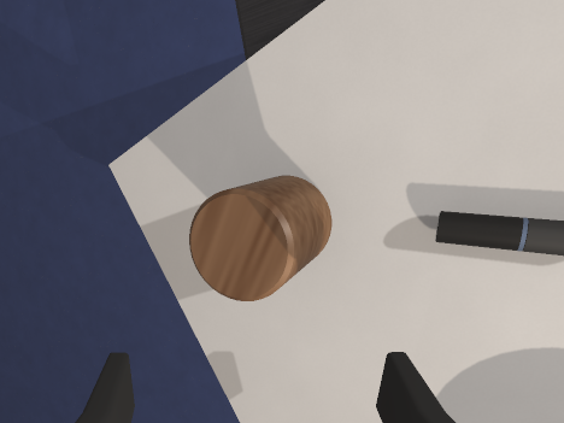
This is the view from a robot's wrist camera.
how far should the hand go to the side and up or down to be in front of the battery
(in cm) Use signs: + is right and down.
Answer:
(8.1, -3.9)
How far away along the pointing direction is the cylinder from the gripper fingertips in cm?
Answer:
2.0
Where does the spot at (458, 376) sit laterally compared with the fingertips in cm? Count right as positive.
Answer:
7.7
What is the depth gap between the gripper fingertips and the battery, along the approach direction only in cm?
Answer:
2.2
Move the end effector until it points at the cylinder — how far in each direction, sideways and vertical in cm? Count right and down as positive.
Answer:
(0.1, -3.9)
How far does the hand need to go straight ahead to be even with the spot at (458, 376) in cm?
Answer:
2.4
